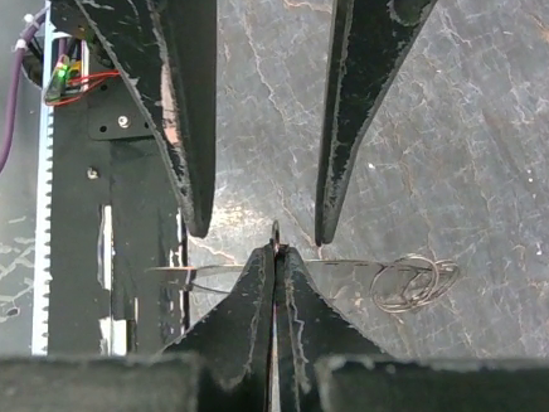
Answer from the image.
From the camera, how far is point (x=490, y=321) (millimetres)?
About 426 mm.
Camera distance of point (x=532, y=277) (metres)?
Depth: 0.430 m.
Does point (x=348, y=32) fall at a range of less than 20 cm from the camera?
Yes.
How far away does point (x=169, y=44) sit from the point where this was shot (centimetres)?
11.3 cm from the camera.
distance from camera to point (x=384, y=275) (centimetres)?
Roughly 44.1 cm from the viewpoint.
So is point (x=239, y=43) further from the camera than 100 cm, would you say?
No.
